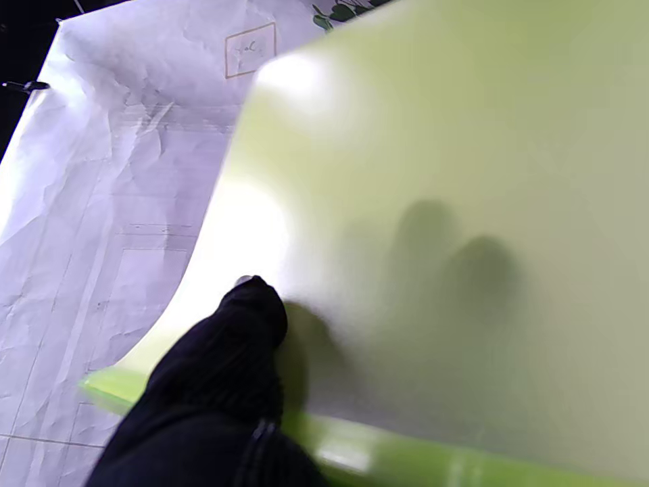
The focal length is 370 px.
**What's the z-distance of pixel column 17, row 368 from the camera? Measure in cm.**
Estimated at 57.5 centimeters.

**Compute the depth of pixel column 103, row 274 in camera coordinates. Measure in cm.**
63.2 centimeters, roughly.

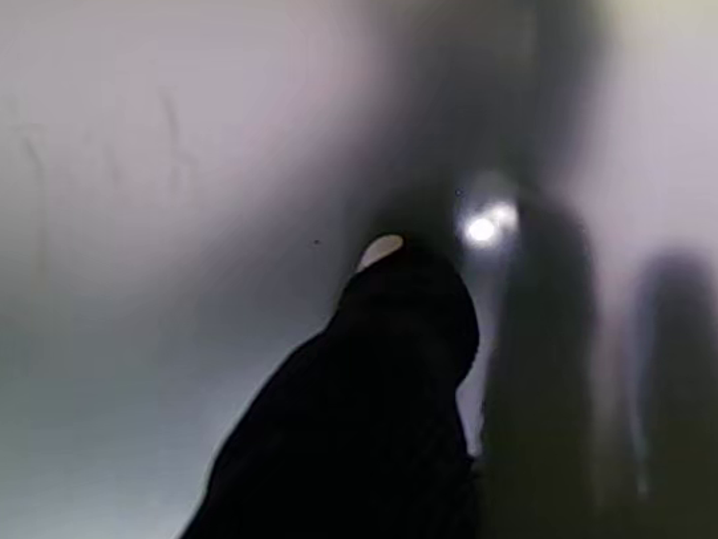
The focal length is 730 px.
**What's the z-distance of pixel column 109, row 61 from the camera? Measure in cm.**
Estimated at 15.4 centimeters.

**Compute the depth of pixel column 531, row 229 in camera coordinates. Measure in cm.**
14.8 centimeters, roughly.

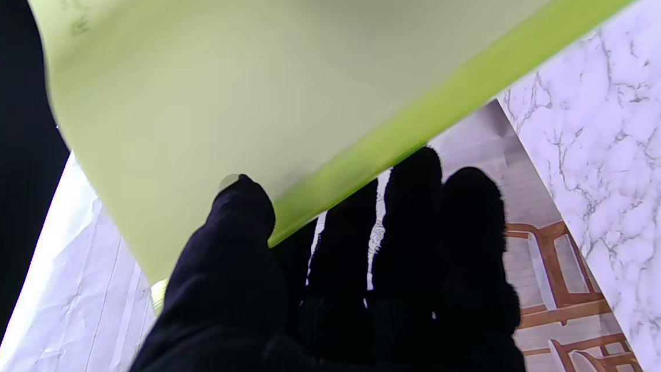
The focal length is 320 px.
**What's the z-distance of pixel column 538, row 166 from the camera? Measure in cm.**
Estimated at 49.5 centimeters.

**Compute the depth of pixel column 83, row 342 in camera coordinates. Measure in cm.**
56.0 centimeters, roughly.

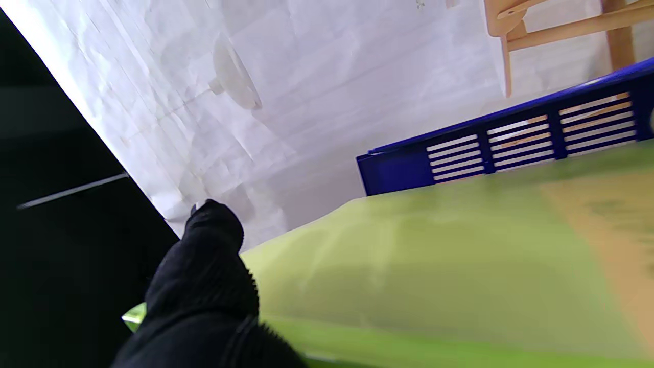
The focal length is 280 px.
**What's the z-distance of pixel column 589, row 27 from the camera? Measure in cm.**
Estimated at 35.7 centimeters.

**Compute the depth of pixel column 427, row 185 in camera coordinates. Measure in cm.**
28.9 centimeters, roughly.

